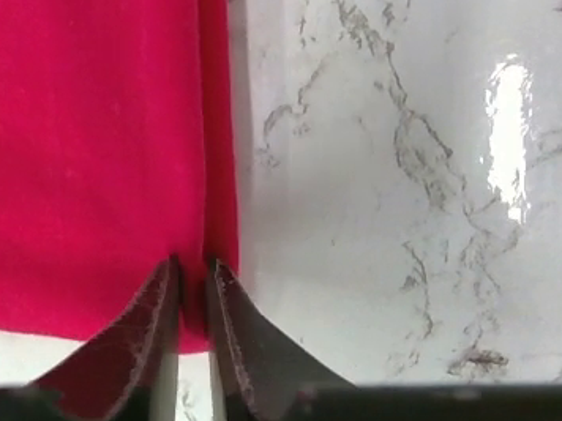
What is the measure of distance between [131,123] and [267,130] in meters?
0.033

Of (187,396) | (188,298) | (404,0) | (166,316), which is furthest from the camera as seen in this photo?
(187,396)

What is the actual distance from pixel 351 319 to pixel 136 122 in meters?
0.072

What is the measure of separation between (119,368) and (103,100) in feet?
0.265

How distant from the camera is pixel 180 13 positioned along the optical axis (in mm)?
133

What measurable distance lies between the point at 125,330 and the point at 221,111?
0.063 m

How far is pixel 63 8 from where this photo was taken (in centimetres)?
13.9

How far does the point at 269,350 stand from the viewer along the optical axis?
0.302 ft

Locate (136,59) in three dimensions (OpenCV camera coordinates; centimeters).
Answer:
(-3.3, -3.5, 13.9)

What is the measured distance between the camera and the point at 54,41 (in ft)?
0.467

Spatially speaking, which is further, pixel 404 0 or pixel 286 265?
pixel 286 265

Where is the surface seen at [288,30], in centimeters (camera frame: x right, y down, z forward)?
(0.1, -4.0, 13.7)

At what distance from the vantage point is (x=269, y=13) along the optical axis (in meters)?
0.136

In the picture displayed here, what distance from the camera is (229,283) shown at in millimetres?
127

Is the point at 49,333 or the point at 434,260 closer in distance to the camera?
the point at 434,260

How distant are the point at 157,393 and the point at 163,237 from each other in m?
0.076

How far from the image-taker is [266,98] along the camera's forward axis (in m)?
0.143

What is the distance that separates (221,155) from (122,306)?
5.0 centimetres

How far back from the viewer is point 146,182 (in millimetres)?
149

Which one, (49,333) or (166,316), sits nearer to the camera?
(166,316)

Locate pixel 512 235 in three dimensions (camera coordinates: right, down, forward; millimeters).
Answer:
(50, 5, 143)

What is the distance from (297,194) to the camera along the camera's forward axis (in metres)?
0.150

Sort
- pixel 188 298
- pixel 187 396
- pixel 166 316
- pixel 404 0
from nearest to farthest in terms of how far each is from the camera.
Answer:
pixel 166 316 < pixel 404 0 < pixel 188 298 < pixel 187 396
